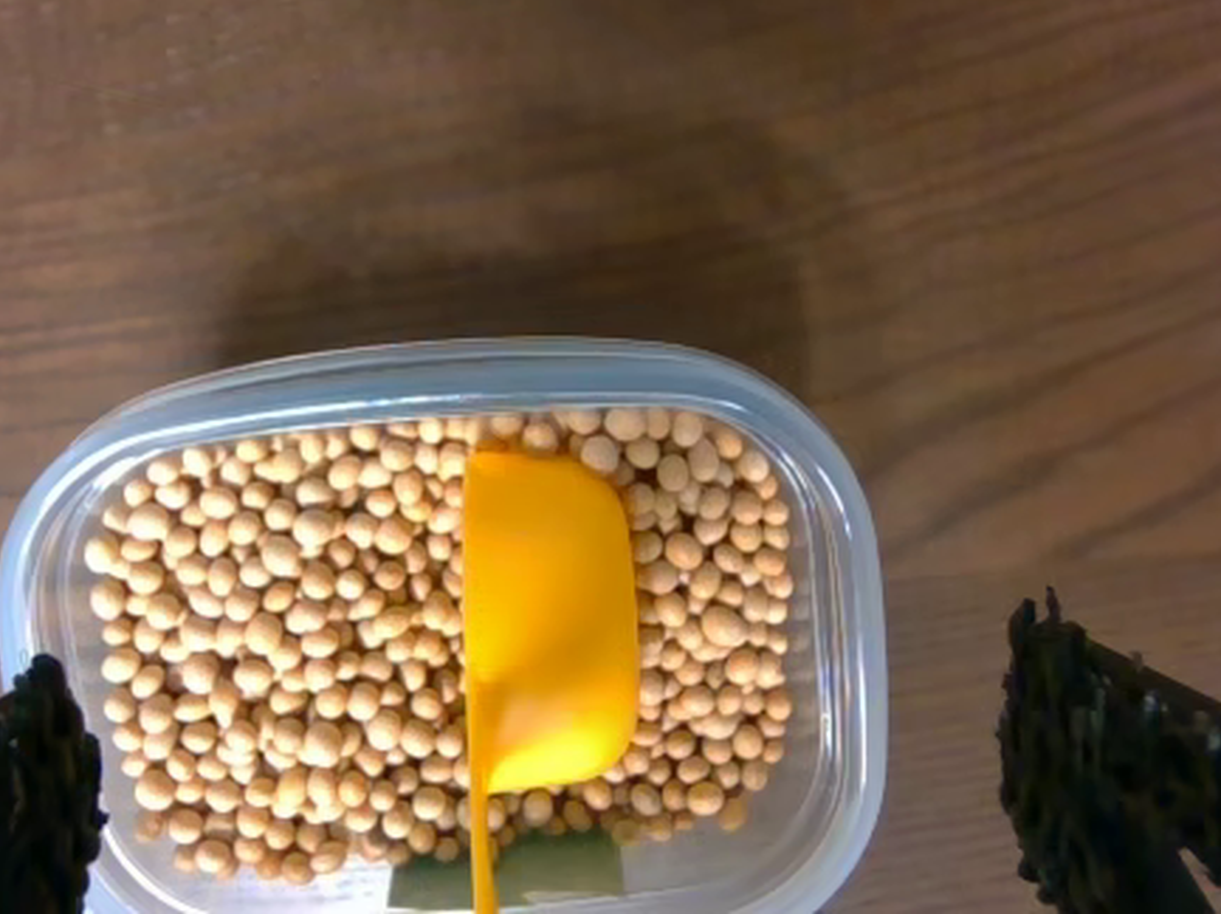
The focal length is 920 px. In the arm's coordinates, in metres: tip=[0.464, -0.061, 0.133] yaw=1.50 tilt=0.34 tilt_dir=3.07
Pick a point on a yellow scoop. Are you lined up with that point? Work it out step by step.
Yellow scoop: at (548, 607)
Spot straight below the gripper: (519, 562)
Offset right in the image ≈ 0.005 m
Offset up in the image ≈ -0.008 m
Image right, in the arm's axes = (cos(yaw), sin(yaw)) = (cos(1.50), sin(1.50)) = (0.071, 0.997)
Image up, in the arm's axes = (-sin(yaw), cos(yaw)) = (-0.997, 0.071)
Move = offset right × image right + offset up × image up = 0.005 × (0.071, 0.997) + (-0.008) × (-0.997, 0.071) = (0.008, 0.004) m
New position = tip + move = (0.464, -0.061) + (0.008, 0.004) = (0.472, -0.057) m
Length of the move = √(0.008² + 0.004²) = 0.009 m
Lined up (within 0.02 m)? 0.009 < 0.02, so yes
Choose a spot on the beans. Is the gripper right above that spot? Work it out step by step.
Beans: at (305, 636)
Spot straight below the gripper: (519, 562)
Offset right in the image ≈ -0.042 m
Offset up in the image ≈ -0.019 m
Image right, in the arm's axes = (cos(yaw), sin(yaw)) = (cos(1.50), sin(1.50)) = (0.071, 0.997)
Image up, in the arm's axes = (-sin(yaw), cos(yaw)) = (-0.997, 0.071)
Move = offset right × image right + offset up × image up = -0.042 × (0.071, 0.997) + (-0.019) × (-0.997, 0.071) = (0.016, -0.043) m
New position = tip + move = (0.464, -0.061) + (0.016, -0.043) = (0.480, -0.104) m
Length of the move = √(0.016² + (-0.043)²) = 0.046 m
Lined up (within 0.02 m)? 0.046 ≥ 0.02, so no
